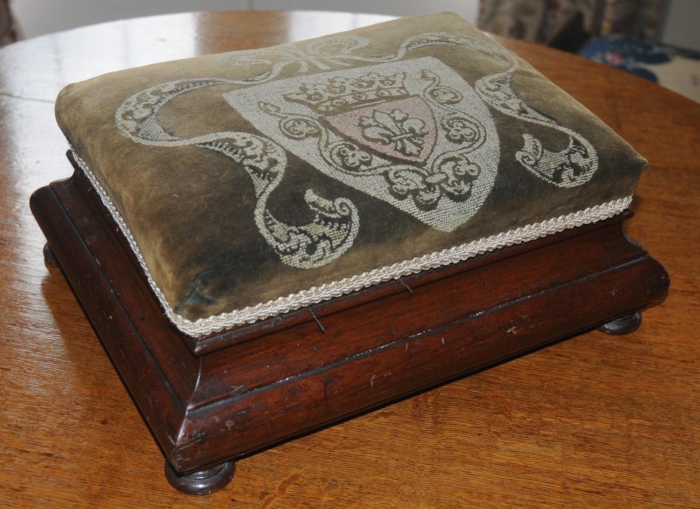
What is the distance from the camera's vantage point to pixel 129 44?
4.56ft

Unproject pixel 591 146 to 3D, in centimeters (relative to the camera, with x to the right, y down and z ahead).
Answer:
(26, -12, 84)

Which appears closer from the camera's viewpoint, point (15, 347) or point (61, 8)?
point (15, 347)

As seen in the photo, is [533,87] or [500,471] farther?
[533,87]

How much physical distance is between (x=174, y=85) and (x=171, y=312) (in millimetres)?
293

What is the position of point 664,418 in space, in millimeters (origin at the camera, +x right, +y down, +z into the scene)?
(341, 179, 845)

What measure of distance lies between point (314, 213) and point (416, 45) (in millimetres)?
379

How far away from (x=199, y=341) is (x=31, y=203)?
0.41 metres

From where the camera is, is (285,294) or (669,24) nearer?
(285,294)

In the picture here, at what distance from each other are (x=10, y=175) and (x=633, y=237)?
898 mm

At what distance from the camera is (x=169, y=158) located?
29.0 inches

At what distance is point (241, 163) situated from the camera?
28.9 inches

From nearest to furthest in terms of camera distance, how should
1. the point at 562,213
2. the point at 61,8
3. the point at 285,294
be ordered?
1. the point at 285,294
2. the point at 562,213
3. the point at 61,8

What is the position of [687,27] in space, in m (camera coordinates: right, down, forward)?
(1.10, -0.74, 2.53)

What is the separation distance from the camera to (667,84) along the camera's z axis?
1902 mm

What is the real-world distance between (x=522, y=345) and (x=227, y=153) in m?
0.38

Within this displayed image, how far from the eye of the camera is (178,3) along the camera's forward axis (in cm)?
261

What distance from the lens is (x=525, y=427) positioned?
83 cm

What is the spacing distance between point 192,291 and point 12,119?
2.37 ft

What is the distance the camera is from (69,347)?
89 cm

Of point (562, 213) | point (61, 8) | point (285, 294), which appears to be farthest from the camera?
point (61, 8)

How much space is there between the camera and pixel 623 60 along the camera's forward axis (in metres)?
1.95

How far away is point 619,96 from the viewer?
1.38 meters
